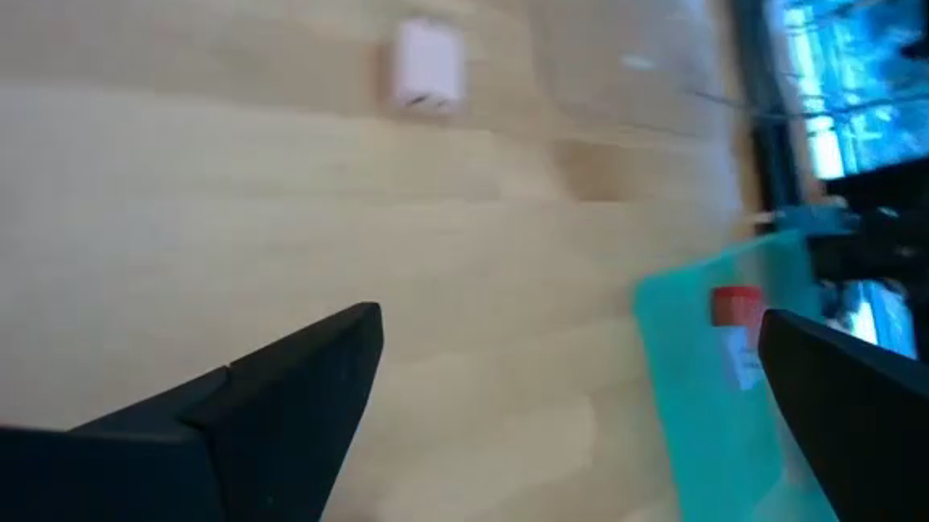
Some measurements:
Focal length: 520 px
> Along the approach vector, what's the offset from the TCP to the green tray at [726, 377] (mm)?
242 millimeters.
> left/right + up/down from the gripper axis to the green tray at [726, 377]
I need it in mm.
148 millimeters to the right / 182 millimeters down.
